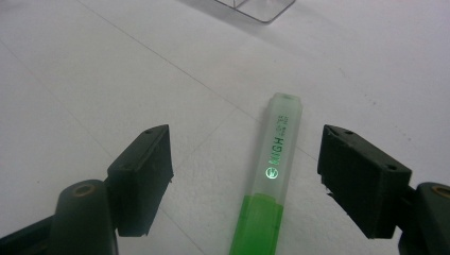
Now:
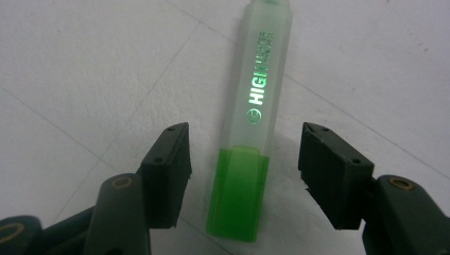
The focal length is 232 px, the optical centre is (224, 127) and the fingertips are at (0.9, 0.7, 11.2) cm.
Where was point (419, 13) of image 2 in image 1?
[399, 113]
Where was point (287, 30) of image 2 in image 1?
[298, 116]
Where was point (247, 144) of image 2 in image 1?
[266, 193]
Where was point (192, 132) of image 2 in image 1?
[223, 183]
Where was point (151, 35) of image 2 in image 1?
[201, 113]
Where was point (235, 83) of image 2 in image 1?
[259, 148]
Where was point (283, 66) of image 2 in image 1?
[296, 140]
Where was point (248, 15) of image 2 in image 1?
[271, 105]
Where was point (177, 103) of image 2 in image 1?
[214, 161]
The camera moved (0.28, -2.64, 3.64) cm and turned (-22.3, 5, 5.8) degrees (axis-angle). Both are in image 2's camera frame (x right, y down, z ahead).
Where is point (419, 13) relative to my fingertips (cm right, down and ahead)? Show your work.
Match in image 1: (399, 113)
Lens distortion: small
Corrected for the turn = (399, 113) rotated by (22.3, -5, -5.8) degrees = (380, 1)
Shift in x = 380 − 419 = -39 px
Pixels from centre = 380 − 224 = 156 px
Depth = (focal length × move right − pixels from centre × move ahead) ÷ shift = (232 × 0.28 − 156 × 3.64) ÷ (-39) = (64.96 − 567.84) ÷ (-39) = -502.88 ÷ (-39) = 12.9 cm
Right of the camera ≈ 11.0 cm
Down from the camera ≈ -6.4 cm
Offset = (right, down, depth) − fingertips = (11.0, -6.4, 12.9) − (0.9, 0.7, 11.2) = (10.1, -7.1, 1.7) cm
Between the fingers? no
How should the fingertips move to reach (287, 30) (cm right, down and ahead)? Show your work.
Match in image 1: (298, 116)
Lens distortion: small
Corrected for the turn = (298, 116) rotated by (22.3, -5, -5.8) degrees = (276, 13)
Shift in y = 13 − 30 = -17 px
Pixels from centre = 13 − 127 = -114 px
Depth = (focal length × move down − pixels from centre × move ahead) ÷ shift = (232 × (-2.64) − (-114) × 3.64) ÷ (-17) = (-612.48 − (-414.96)) ÷ (-17) = -197.52 ÷ (-17) = 11.6 cm
Right of the camera = (x − centre x) × depth ÷ focal length = (287 − 224) × 11.6 ÷ 232 = 3.1 cm
Down from the camera = (y − centre y) × depth ÷ focal length = (30 − 127) × 11.6 ÷ 232 = -4.9 cm
Offset = (right, down, depth) − fingertips = (3.1, -4.9, 11.6) − (0.9, 0.7, 11.2) = (2.2, -5.6, 0.4) cm
Between the fingers? no
